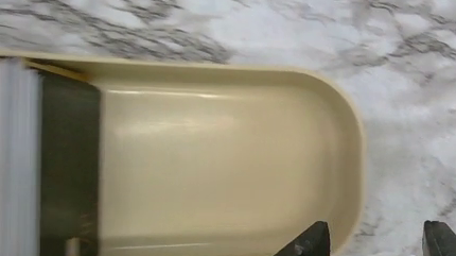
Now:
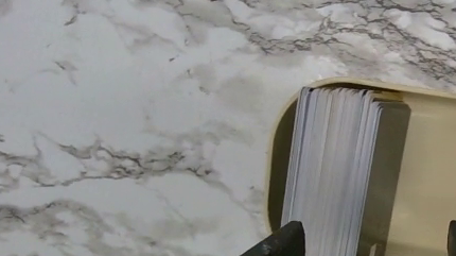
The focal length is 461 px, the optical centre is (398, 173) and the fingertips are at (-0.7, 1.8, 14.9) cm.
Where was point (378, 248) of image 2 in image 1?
[82, 242]
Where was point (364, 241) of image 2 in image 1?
[55, 236]
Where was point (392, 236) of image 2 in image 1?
[110, 229]
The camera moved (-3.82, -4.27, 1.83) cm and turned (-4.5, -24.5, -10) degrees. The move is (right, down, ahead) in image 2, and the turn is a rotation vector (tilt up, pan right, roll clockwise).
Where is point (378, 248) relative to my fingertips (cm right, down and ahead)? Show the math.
Match in image 1: (82, 242)
Lens distortion: small
Without the rotation = (82, 242) rotated by (4.5, 24.5, 10) degrees = (315, 166)
Disparity in y = 166 - 248 = -82 px
Pixels from centre = 166 - 173 = -7 px
Depth = (focal length * move down - pixels from centre * move ahead) / disparity = (461 * (-4.27) - (-7) * 1.83) / (-82) = (-1968.47 - (-12.81)) / (-82) = -1955.66 / (-82) = 23.8 cm
Right of the camera = (x - centre x) * depth / focal length = (378 - 398) * 23.8 / 461 = -1.0 cm
Down from the camera = (y - centre y) * depth / focal length = (248 - 173) * 23.8 / 461 = 3.9 cm
From the fingertips = (right, down, depth) - fingertips = (-1.0, 3.9, 23.8) - (-0.7, 1.8, 14.9) = (-0.3, 2.1, 8.9) cm
Is that point where the fingertips would close? no
